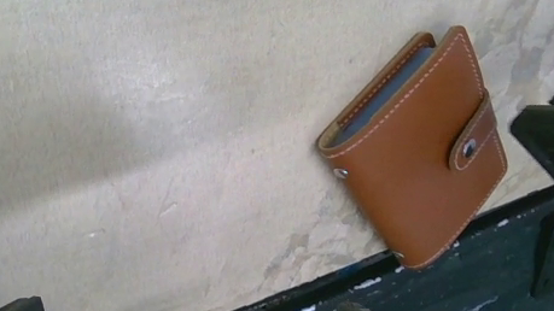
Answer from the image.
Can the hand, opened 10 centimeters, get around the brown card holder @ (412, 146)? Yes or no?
Yes
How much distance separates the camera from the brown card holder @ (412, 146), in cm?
About 23.0 centimeters
